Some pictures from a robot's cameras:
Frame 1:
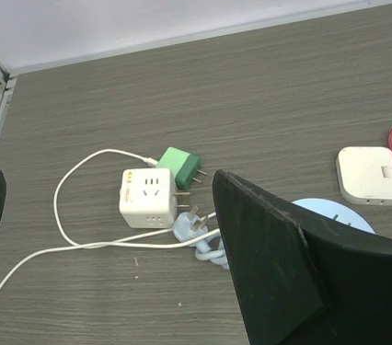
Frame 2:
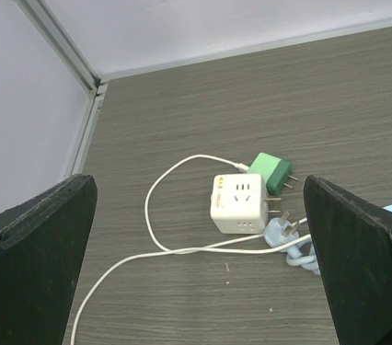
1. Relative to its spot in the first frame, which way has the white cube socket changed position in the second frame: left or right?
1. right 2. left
1. right
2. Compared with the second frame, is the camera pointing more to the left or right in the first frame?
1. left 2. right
2. right
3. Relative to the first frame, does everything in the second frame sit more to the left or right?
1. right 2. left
1. right
